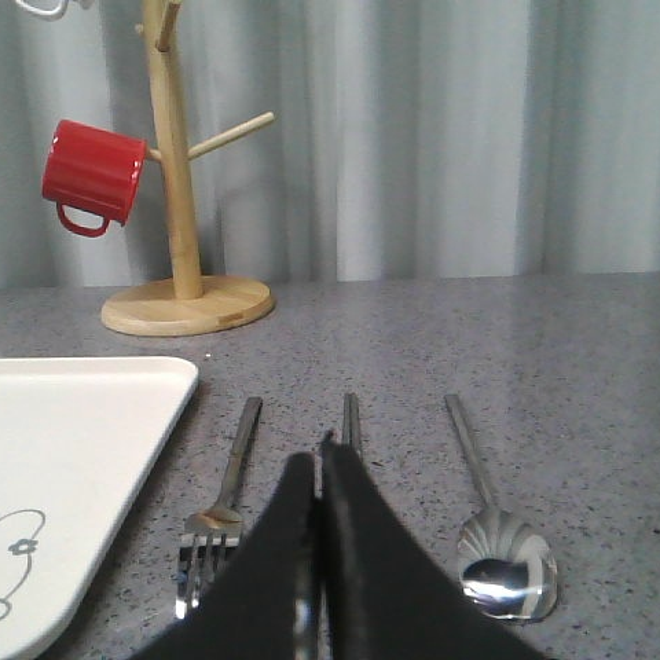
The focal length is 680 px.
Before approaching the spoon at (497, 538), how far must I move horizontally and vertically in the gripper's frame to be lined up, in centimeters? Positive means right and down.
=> +7.1, +10.9
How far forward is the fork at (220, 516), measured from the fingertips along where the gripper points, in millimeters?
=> 132
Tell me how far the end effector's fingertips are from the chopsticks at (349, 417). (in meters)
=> 0.278
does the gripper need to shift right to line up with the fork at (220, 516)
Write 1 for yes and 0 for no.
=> 0
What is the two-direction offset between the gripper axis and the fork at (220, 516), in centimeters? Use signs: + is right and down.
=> -4.1, +10.3
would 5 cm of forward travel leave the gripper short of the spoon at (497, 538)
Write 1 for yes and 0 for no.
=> 1
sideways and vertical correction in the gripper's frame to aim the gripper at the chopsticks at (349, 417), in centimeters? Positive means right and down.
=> +1.8, +12.3
